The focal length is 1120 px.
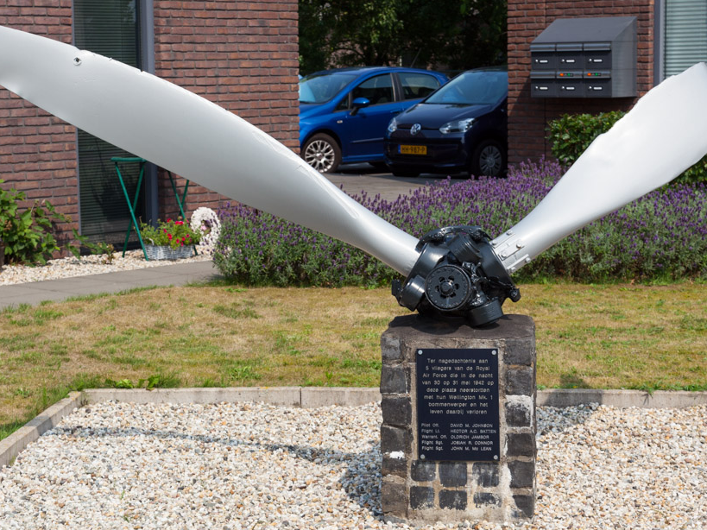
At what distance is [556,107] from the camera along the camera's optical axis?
1474 cm

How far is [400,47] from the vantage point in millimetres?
31649

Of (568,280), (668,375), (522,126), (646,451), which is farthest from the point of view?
(522,126)

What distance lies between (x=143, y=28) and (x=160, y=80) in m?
7.87

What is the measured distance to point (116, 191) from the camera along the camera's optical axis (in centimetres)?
1187

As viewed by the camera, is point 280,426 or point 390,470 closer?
point 390,470

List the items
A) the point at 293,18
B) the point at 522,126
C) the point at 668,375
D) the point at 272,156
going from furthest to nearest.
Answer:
the point at 522,126
the point at 293,18
the point at 668,375
the point at 272,156

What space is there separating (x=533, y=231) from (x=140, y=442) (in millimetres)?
2435

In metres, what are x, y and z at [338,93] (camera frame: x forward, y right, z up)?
(19.11, -0.25, 2.92)

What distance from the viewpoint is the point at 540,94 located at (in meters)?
14.4

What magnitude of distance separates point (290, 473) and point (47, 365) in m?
2.57

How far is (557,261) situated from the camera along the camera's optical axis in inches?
397

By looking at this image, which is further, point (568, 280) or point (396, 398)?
point (568, 280)

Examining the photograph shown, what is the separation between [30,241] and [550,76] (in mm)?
6953

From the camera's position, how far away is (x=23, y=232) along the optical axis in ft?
34.8

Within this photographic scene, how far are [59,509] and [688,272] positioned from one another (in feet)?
22.5

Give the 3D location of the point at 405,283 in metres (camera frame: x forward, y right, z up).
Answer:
(4.60, 0.21, -0.08)

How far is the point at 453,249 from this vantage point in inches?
178

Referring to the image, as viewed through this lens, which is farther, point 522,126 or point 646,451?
point 522,126

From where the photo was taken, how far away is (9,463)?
18.0 ft

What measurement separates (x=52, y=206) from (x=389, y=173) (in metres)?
9.53

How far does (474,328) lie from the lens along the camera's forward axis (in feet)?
15.2

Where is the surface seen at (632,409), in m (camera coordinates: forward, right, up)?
(6.26, 1.55, -0.80)
